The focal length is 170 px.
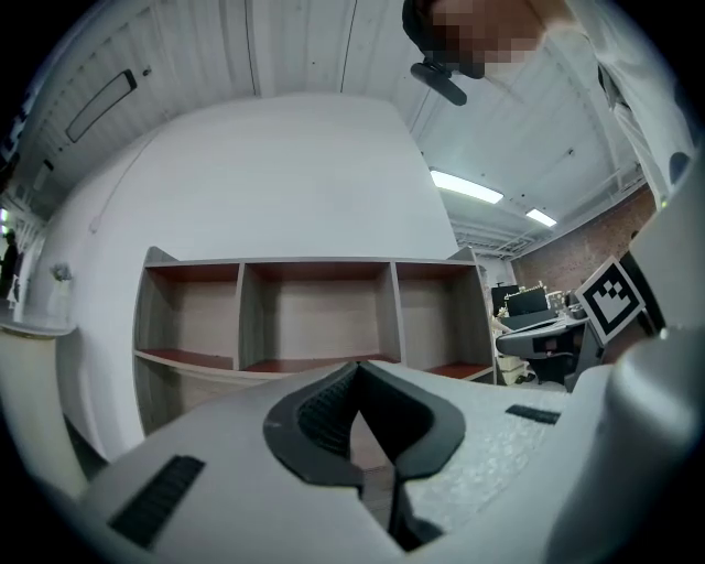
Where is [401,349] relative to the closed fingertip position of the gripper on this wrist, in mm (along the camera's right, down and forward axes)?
(87, 83, 198)

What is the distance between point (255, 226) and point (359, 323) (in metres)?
0.446

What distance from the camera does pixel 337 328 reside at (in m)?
0.428

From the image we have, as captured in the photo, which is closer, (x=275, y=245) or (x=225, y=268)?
(x=225, y=268)

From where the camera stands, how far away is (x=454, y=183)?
5.120 ft

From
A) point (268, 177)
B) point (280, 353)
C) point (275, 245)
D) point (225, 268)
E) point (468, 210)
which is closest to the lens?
point (225, 268)

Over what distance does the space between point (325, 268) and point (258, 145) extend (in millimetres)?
767

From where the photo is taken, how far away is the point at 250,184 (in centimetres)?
52.5

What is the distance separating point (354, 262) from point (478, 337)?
15.47 inches

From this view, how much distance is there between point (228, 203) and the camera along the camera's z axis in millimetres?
488

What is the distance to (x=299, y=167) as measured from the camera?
583 millimetres

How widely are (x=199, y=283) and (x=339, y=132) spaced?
942 millimetres

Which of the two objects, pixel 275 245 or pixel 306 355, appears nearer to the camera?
pixel 306 355

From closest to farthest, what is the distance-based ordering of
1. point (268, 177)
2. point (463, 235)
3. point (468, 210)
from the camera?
point (268, 177) → point (468, 210) → point (463, 235)

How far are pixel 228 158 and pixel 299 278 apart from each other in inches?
28.52

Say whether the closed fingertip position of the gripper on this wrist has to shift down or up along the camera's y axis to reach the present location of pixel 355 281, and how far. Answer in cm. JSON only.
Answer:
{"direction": "up", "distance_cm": 5.2}

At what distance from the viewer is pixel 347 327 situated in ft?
1.420

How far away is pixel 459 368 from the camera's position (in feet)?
1.251

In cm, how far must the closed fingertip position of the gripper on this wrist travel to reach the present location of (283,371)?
24.2

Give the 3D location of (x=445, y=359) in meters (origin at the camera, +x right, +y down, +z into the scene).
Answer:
(0.283, 0.242, 0.446)

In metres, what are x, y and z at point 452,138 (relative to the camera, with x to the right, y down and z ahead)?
(1.158, -1.683, 1.420)

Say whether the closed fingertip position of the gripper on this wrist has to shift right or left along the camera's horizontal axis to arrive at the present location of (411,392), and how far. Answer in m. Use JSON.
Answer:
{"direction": "right", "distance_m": 0.019}

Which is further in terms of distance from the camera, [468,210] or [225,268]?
[468,210]

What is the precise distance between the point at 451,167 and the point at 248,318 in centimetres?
272.9

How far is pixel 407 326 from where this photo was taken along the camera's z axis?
457 mm

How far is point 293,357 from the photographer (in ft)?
1.276

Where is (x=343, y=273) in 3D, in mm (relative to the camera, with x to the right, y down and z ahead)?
(-26, -19, 416)
